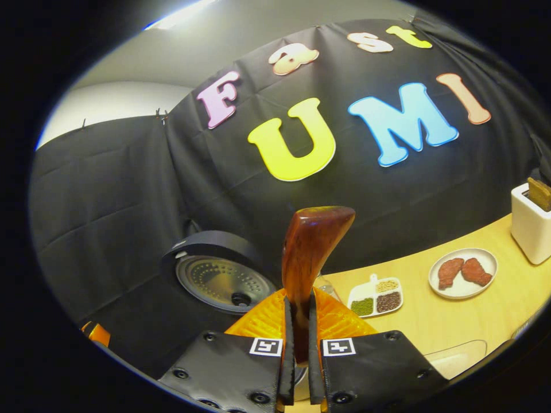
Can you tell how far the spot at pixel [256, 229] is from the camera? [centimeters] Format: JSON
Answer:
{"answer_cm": 83.3}
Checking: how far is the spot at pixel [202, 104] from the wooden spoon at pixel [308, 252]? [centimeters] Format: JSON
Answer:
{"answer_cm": 115.8}
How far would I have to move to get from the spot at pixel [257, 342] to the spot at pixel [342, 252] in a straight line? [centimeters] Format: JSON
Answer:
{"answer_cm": 72.4}
